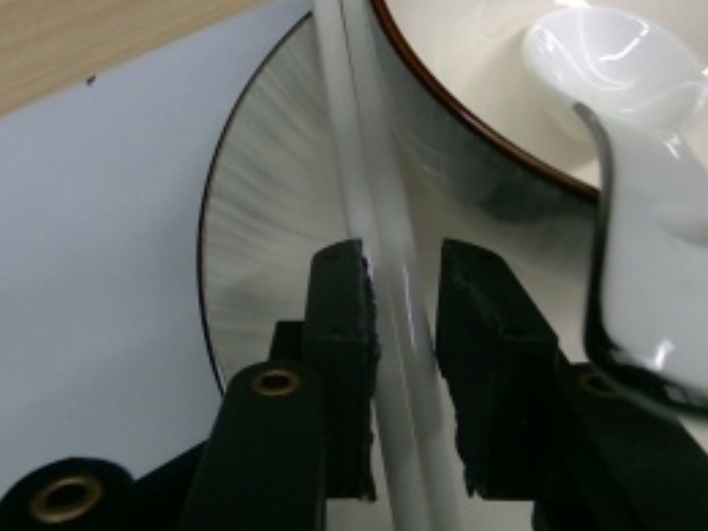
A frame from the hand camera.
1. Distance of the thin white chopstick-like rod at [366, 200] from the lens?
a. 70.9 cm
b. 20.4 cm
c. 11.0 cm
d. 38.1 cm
c.
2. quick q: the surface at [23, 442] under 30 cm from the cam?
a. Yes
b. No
a.
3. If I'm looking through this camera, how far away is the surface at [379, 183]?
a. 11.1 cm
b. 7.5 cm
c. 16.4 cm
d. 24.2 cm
a.
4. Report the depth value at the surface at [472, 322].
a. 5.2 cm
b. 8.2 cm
b.
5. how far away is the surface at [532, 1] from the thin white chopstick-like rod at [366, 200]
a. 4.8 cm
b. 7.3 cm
b.
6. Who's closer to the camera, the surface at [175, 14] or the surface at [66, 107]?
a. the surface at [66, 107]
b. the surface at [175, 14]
a.
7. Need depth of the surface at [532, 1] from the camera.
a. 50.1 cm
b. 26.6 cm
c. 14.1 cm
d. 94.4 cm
c.
